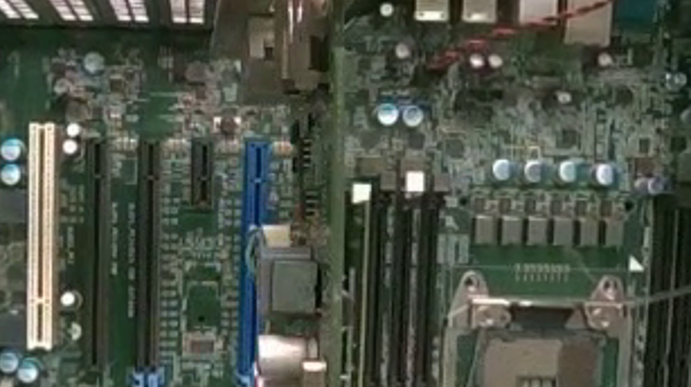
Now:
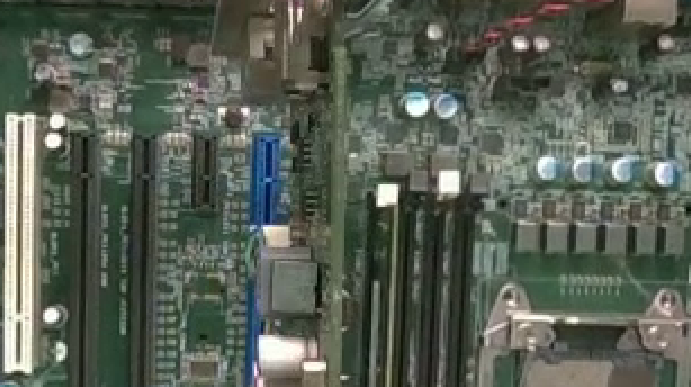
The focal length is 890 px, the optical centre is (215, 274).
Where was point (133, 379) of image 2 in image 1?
[140, 355]
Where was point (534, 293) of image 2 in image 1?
[492, 279]
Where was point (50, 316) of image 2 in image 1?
[67, 299]
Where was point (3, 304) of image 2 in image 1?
[26, 289]
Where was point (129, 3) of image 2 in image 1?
[136, 26]
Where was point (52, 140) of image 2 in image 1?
[69, 146]
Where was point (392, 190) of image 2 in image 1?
[365, 188]
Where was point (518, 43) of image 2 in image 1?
[475, 61]
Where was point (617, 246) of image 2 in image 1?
[565, 238]
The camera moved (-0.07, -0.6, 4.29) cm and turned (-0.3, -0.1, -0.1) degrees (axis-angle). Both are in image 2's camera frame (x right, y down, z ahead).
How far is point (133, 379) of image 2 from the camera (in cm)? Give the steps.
In image 1: (140, 355)
Lens distortion: small
With the camera's turn undone = (140, 355) rotated by (0.3, 0.1, 0.1) degrees = (141, 350)
Shift in y = 350 - 379 = -29 px
Pixels from centre = 350 - 274 = 76 px
Depth = (focal length * move down - pixels from centre * move ahead) / shift = (890 * (-0.6) - 76 * 4.29) / (-29) = (-534 - 326.04) / (-29) = -860.04 / (-29) = 29.7 cm
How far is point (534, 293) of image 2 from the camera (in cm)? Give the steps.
In image 1: (492, 279)
Lens distortion: small
With the camera's turn undone = (492, 279) rotated by (0.3, 0.1, 0.1) degrees = (494, 275)
Shift in x = 494 - 534 = -40 px
Pixels from centre = 494 - 215 = 279 px
Depth = (focal length * move right - pixels from centre * move ahead) / shift = (890 * (-0.07) - 279 * 4.29) / (-40) = (-62.3 - 1196.91) / (-40) = -1259.21 / (-40) = 31.5 cm
